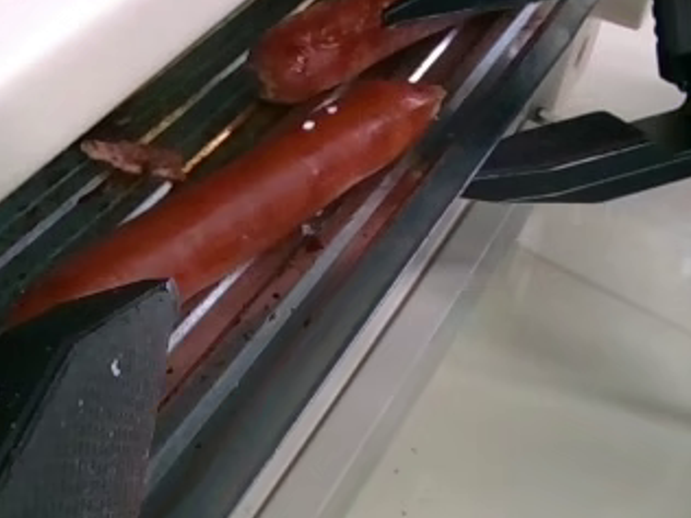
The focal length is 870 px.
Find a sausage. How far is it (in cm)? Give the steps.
Location: (215, 221)
Edges: (207, 175), (256, 253)
Size in the image = sqrt((256 - 207)**2 + (253 - 175)**2) = 92 px
Real size ~ 1.7 cm
Distance from the camera = focal length * real size / size in the image = 870 * 1.7 / 92 = 16.1 cm
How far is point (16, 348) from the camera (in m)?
0.078
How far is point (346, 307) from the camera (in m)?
0.163
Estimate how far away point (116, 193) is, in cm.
17.6
